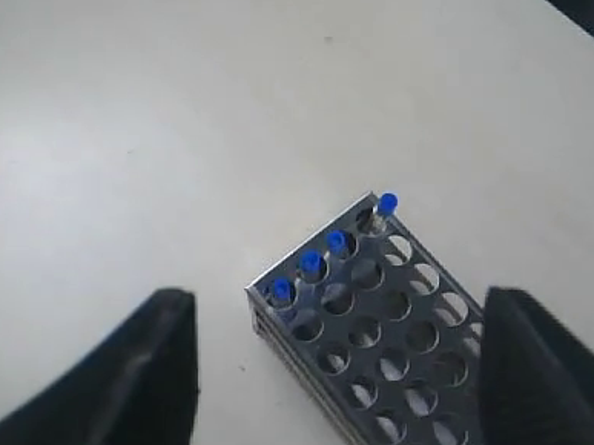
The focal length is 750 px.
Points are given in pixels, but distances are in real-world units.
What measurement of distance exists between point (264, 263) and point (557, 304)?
0.229 m

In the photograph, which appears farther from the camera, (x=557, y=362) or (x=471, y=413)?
(x=471, y=413)

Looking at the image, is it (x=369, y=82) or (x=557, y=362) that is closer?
(x=557, y=362)

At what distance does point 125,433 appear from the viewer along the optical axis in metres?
0.086

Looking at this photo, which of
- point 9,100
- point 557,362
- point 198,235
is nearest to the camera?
point 557,362

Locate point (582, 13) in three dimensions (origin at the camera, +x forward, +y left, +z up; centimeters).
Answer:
(99.6, -39.1, 28.6)

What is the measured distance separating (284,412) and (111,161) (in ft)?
0.820

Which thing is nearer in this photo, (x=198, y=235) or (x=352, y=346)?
(x=352, y=346)

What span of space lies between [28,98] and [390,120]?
0.315m

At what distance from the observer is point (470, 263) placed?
1.968 ft

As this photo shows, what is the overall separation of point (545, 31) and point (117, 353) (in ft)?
2.234

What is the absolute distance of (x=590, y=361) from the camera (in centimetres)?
9.5

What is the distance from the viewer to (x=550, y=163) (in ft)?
2.086

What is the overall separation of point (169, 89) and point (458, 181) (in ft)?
0.870

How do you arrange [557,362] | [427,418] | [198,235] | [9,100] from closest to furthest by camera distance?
[557,362]
[427,418]
[198,235]
[9,100]

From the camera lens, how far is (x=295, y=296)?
49.6 cm

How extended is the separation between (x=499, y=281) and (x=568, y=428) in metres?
0.526

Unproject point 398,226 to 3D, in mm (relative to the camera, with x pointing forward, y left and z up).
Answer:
(513, -69, -3)

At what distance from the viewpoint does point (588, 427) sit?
0.080 m

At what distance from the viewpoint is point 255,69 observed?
0.680 meters

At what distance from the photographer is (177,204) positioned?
0.621 m

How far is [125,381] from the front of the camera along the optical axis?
0.090 m

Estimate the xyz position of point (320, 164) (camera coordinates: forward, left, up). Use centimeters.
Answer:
(63.7, -1.9, 4.8)
